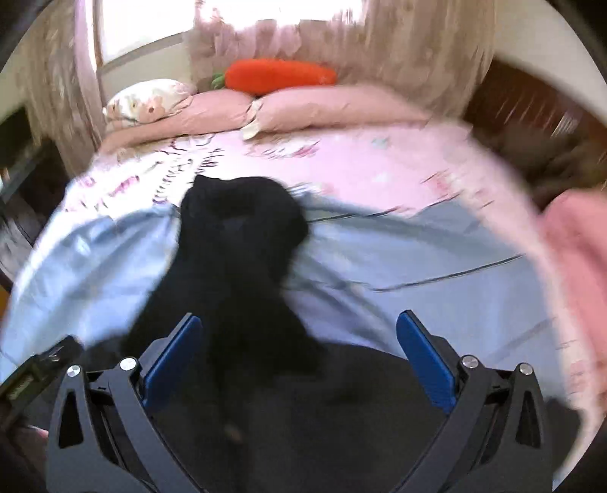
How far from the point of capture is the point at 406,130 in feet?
2.35

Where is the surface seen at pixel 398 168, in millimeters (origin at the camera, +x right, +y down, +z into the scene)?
(256, -203, 541)

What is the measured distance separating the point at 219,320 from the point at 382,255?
26.2 centimetres

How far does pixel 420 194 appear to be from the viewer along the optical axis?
0.47m

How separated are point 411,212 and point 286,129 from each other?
1.519 ft

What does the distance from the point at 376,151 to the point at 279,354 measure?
584 mm

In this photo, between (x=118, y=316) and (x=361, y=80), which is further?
(x=361, y=80)

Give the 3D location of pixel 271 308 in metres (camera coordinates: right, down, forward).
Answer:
(-0.030, 0.067, 0.252)

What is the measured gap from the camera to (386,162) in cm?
55.9

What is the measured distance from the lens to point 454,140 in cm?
73.2

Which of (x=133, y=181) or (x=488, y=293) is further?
(x=133, y=181)

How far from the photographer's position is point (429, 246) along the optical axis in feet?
1.21

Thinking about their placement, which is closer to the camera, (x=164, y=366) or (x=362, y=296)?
(x=164, y=366)

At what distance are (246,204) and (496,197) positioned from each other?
2.208ft

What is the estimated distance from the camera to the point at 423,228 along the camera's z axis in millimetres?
387

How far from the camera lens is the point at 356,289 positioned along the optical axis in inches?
12.69

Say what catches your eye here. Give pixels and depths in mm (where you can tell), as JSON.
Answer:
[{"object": "pink quilt", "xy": [577, 266]}, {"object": "bed", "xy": [379, 171], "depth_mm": 533}, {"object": "pillows", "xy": [323, 110], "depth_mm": 664}]

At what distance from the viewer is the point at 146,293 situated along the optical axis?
0.998ft
